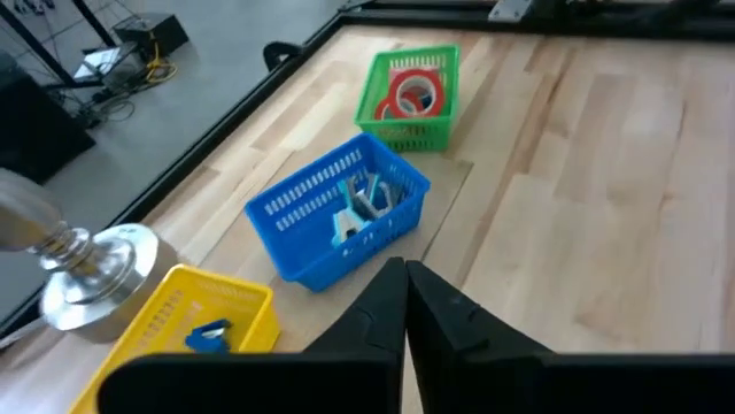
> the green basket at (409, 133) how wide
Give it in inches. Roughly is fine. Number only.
5
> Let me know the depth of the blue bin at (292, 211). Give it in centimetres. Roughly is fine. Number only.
40
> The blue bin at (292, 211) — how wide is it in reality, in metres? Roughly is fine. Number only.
0.15
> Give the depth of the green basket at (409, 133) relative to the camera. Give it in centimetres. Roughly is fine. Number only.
43
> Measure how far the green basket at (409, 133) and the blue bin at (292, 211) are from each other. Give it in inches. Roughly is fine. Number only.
6
